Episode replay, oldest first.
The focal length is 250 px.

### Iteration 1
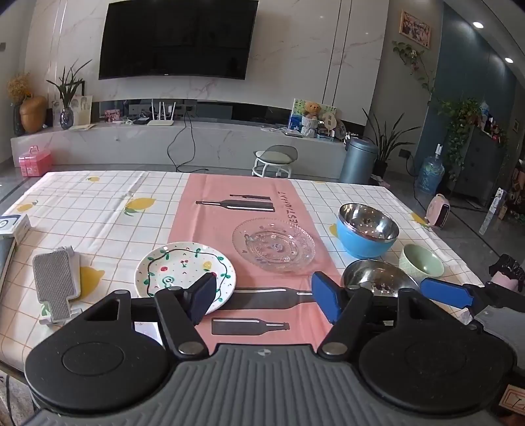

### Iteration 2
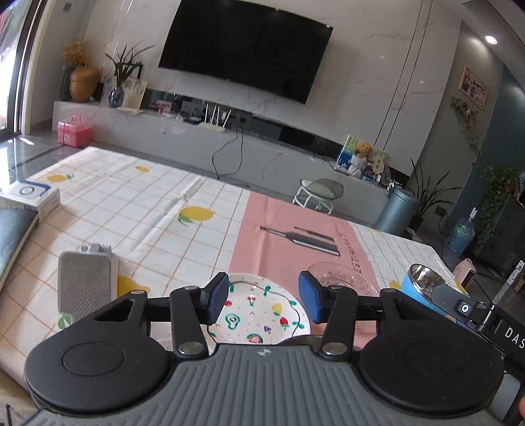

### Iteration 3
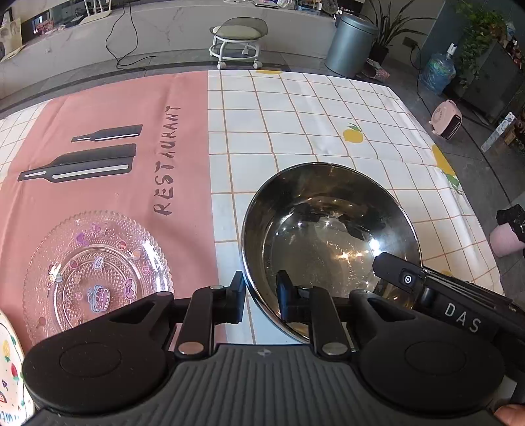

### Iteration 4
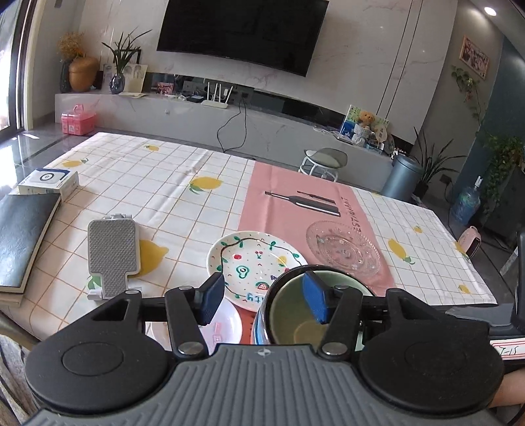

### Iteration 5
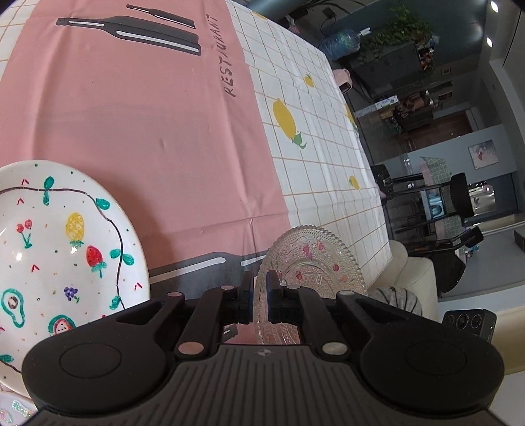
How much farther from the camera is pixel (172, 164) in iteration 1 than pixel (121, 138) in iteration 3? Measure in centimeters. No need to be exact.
149
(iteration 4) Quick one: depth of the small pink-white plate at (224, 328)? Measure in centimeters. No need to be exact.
25
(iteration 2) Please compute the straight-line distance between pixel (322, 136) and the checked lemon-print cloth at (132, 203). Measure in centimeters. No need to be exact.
173
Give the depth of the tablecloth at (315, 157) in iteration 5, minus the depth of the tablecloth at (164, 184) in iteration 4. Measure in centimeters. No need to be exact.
-9
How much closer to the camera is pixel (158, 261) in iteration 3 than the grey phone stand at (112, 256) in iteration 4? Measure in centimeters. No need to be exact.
5
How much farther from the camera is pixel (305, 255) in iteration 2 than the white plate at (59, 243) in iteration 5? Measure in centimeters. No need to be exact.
36
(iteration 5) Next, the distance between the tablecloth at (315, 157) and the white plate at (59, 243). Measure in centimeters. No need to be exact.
35
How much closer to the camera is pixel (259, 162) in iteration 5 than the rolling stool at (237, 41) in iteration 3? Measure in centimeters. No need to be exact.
73
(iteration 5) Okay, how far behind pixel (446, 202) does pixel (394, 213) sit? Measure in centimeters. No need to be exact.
76
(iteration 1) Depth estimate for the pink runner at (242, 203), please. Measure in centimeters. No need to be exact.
57
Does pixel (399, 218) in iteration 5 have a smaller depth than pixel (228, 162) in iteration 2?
No
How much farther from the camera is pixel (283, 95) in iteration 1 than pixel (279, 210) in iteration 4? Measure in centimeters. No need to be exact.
134
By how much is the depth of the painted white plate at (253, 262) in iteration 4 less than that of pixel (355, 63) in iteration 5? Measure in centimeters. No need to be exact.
191
